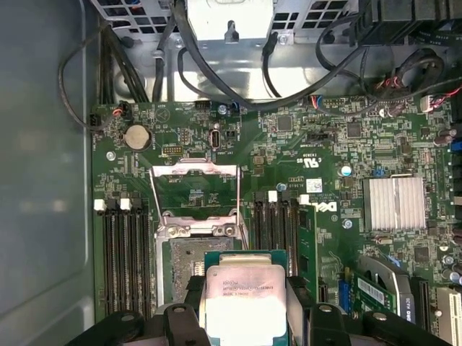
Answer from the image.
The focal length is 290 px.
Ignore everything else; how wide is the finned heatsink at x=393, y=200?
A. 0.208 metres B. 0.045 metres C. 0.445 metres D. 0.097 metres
B
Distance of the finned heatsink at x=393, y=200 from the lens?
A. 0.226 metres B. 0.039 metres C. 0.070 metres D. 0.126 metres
A
